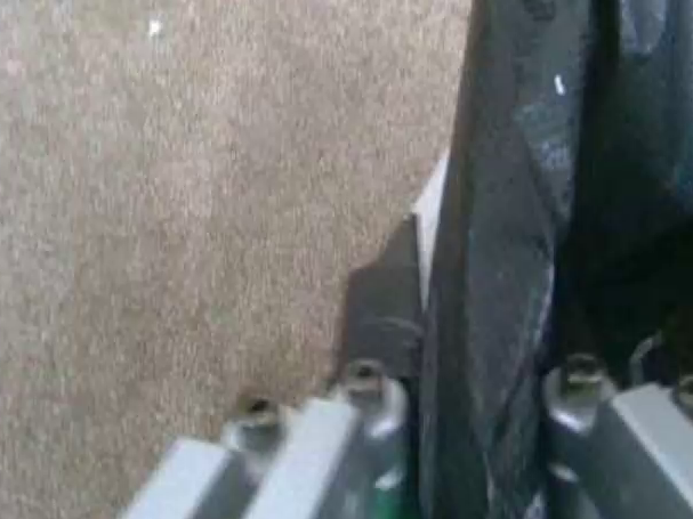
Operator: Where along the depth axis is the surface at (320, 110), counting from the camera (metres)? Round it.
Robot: Somewhere near 0.37 metres.
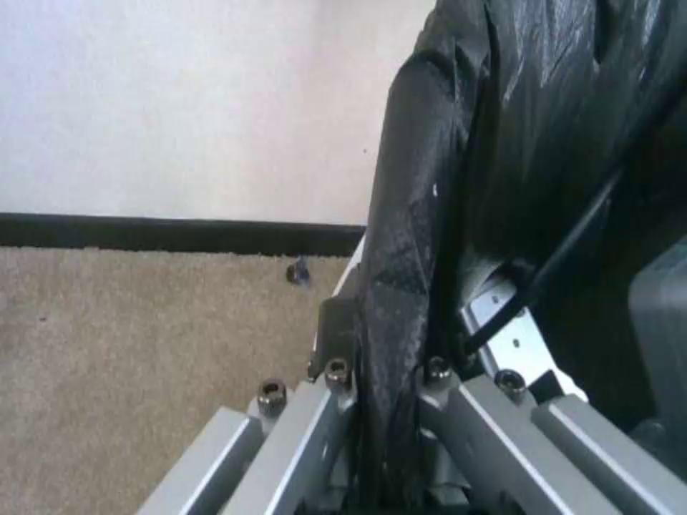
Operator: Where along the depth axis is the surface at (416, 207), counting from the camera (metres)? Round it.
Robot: Somewhere near 0.11 metres.
